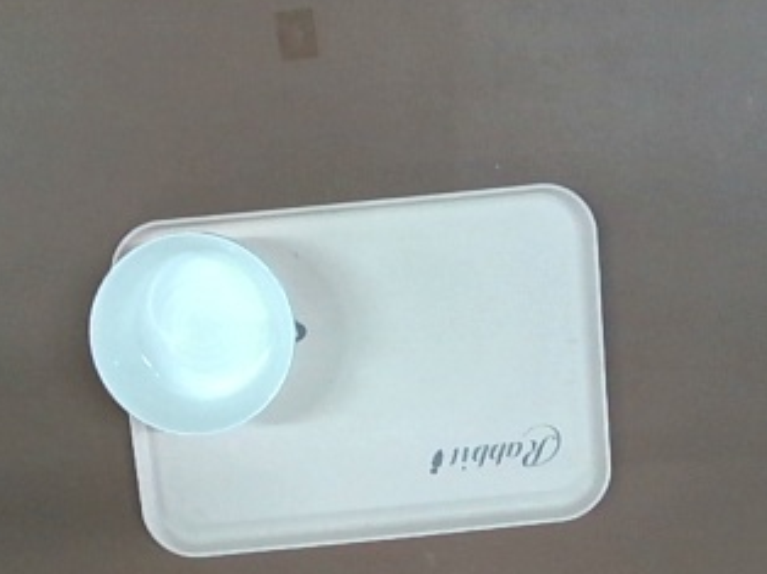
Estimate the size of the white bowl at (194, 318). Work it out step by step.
Real span: about 11.9 cm
Opposite edges: (91, 333), (294, 333)
Span in pixels = 294 - 91 = 203 px
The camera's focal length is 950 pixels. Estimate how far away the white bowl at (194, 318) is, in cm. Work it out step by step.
Distance = focal length * real span / span in pixels = 950 * 11.9 / 203 = 55.7 cm
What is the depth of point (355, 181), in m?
0.60
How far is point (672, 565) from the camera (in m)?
0.64
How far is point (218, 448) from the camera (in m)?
0.62
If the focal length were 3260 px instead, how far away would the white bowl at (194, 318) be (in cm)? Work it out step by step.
Distance = focal length * real span / span in pixels = 3260 * 11.9 / 203 = 191.1 cm
